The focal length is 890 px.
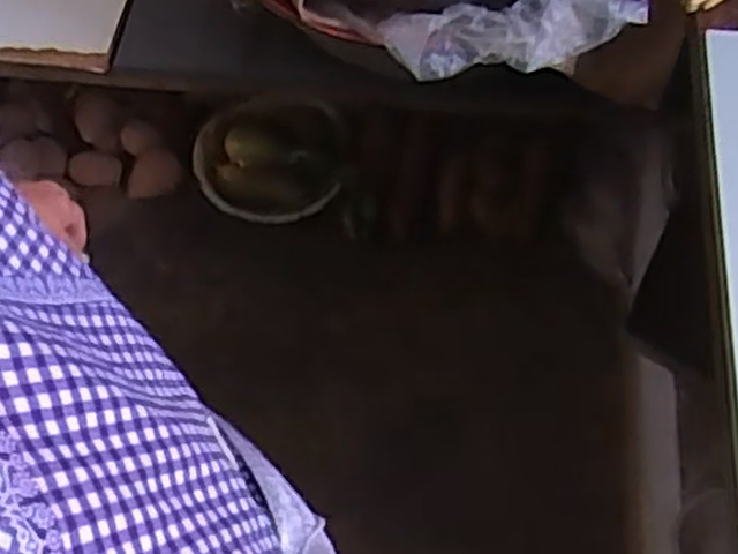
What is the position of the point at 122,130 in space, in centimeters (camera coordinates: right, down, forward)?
(-46.0, -27.3, 165.3)

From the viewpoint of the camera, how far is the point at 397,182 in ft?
4.815

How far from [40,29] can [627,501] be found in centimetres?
97.6

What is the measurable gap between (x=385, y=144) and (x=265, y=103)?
277mm

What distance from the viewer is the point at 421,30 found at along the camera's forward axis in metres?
0.831

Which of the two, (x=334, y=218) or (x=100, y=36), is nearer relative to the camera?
(x=100, y=36)

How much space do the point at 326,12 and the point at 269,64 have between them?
18.9cm

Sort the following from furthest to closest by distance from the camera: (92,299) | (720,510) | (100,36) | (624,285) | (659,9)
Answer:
(624,285)
(100,36)
(720,510)
(659,9)
(92,299)

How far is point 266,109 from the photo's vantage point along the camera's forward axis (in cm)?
156.8

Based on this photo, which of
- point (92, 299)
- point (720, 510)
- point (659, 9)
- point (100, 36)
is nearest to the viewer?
point (92, 299)

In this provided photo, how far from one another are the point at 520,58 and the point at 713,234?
0.266 m

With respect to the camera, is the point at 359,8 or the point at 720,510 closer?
the point at 359,8

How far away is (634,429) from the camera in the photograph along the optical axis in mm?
1153

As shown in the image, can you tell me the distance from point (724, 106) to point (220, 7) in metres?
0.565

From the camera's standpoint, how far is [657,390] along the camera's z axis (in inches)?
44.28

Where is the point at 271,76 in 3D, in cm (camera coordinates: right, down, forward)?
(-11.6, -23.8, 104.6)

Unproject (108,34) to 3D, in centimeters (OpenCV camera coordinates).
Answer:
(-33.3, -31.2, 113.0)

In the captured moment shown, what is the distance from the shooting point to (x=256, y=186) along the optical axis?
151.1 cm

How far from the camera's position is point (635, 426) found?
114.7cm

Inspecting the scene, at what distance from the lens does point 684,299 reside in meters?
1.080

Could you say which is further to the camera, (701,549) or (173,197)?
(173,197)

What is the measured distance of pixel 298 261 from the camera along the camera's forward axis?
1549 millimetres

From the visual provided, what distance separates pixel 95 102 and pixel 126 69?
59.5 centimetres
